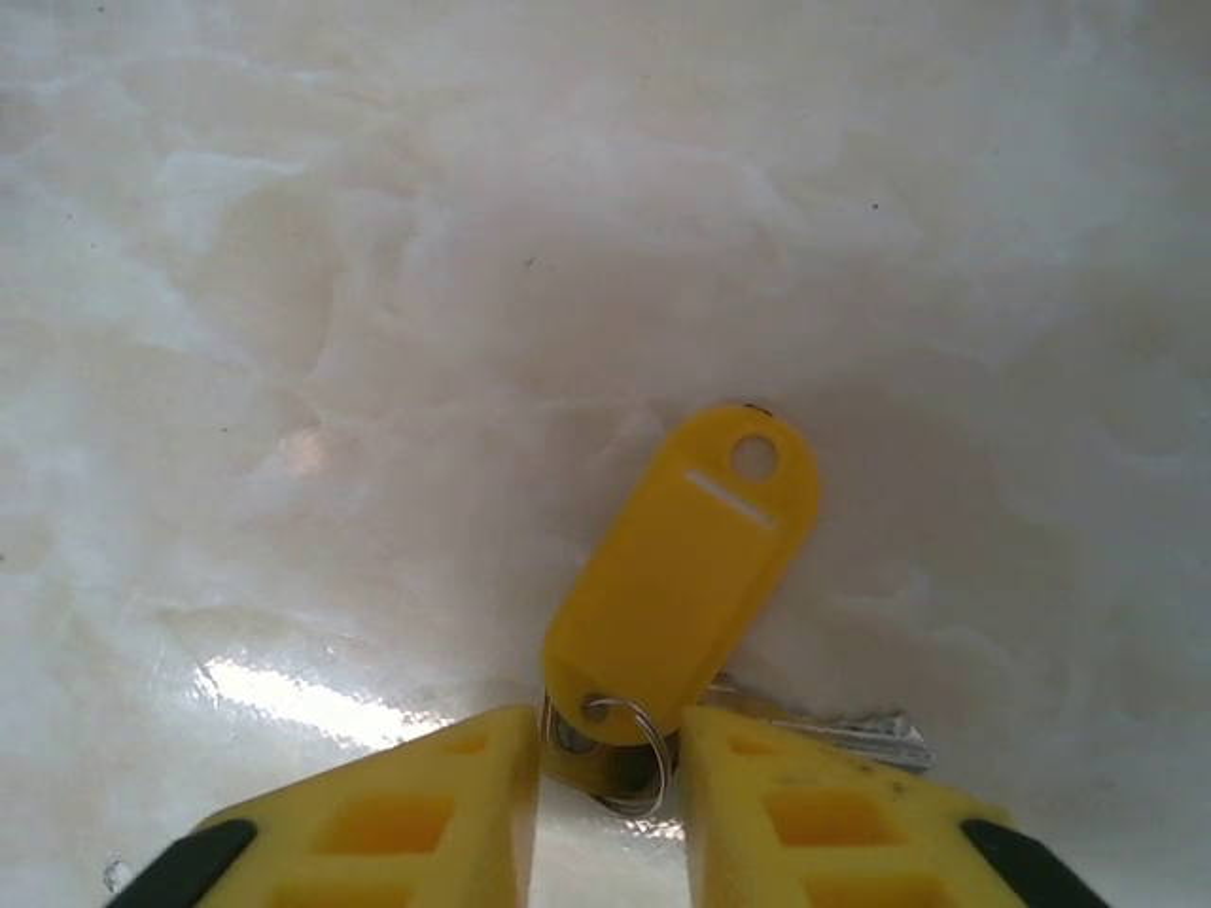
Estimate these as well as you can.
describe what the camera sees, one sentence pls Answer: A yellow gripper's two fingers are over a yellow plastic key tag on a metal ring with a key attached, lying on a shiny, pale marble-look surface.
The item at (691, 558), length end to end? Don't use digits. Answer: six centimetres
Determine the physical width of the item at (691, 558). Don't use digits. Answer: two centimetres
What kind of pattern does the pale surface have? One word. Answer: marbled
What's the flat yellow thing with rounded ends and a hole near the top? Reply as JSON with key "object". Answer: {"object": "key tag"}
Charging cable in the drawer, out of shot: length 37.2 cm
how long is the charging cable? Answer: 37.2 cm long
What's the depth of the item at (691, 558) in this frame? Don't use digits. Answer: ten centimetres
